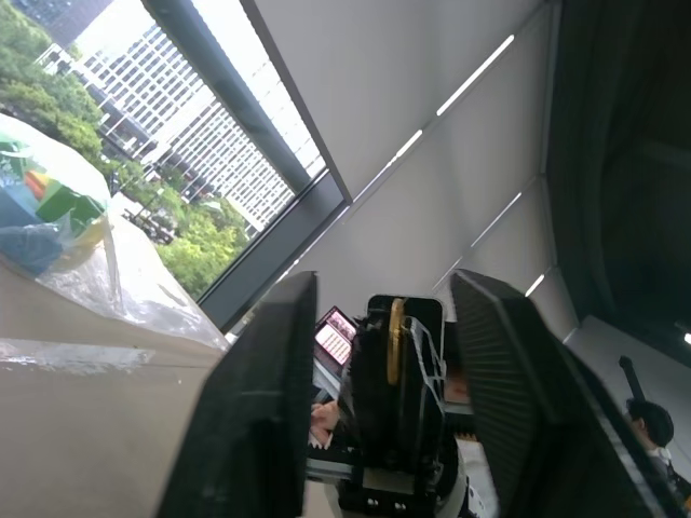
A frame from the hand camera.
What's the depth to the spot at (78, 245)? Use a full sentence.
The distance from the camera to the spot at (78, 245) comes out to 43.5 cm.
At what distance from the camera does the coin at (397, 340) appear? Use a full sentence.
From the viewpoint of this photo, the coin at (397, 340) is 16.5 cm away.
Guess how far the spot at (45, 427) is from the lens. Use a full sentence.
Seen from the camera, the spot at (45, 427) lies at a depth of 28.6 cm.
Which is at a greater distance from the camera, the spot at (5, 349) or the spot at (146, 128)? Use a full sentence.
Of the two, the spot at (5, 349) and the spot at (146, 128), the farther is the spot at (146, 128).
